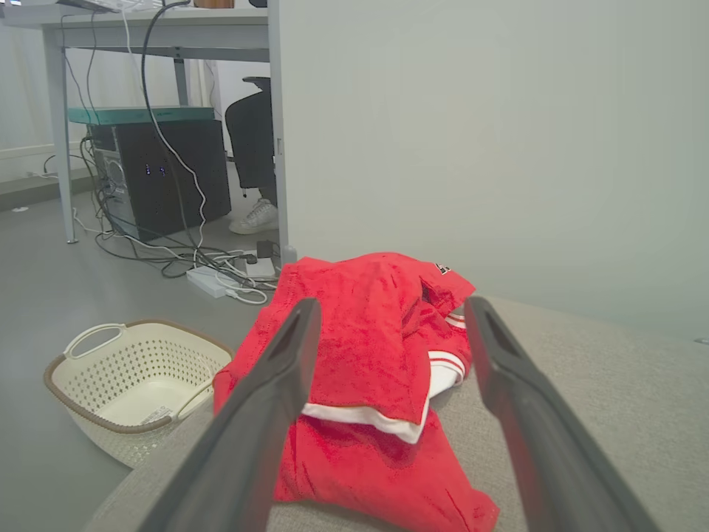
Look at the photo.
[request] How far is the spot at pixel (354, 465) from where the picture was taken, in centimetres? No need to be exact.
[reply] The spot at pixel (354, 465) is at a depth of 22 cm.
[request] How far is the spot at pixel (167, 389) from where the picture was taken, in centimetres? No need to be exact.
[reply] The spot at pixel (167, 389) is at a depth of 85 cm.
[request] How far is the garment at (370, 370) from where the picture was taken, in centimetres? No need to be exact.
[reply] The garment at (370, 370) is at a depth of 22 cm.
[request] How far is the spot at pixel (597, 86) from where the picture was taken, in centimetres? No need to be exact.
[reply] The spot at pixel (597, 86) is at a depth of 58 cm.
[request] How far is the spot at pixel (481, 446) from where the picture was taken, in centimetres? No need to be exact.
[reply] The spot at pixel (481, 446) is at a depth of 26 cm.
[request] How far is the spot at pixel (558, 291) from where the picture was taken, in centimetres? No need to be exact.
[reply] The spot at pixel (558, 291) is at a depth of 72 cm.
